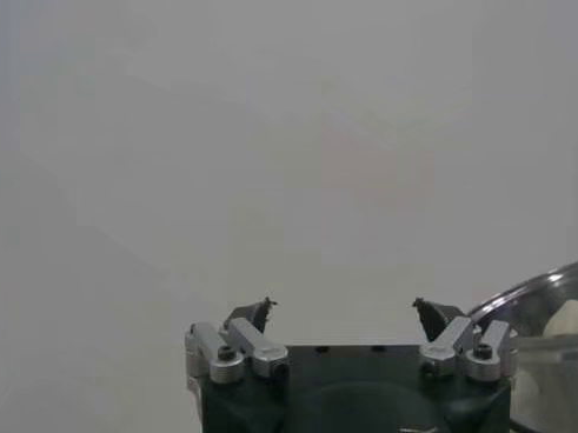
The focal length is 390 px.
Camera distance of the point at (213, 173) in millimeters? Leave out the unit.
=> 619
How far away from the viewer does the point at (479, 34) sit in millimeters? Leave out the unit.
=> 669
Less than 300 mm from the camera: is that where the point at (486, 174) is?
=> nope
Depth to the point at (8, 148), please. Measure in millimeters. Leave out the unit.
=> 598
